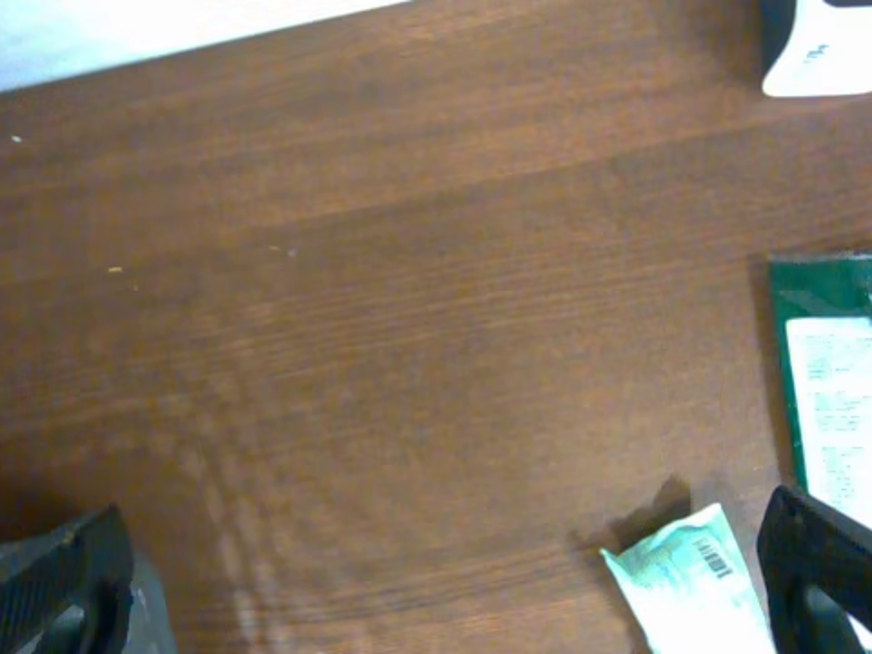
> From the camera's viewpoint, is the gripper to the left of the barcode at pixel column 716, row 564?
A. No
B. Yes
B
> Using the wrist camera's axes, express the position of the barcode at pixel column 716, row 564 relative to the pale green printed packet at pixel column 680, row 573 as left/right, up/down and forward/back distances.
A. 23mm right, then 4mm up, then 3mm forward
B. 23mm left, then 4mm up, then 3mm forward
A
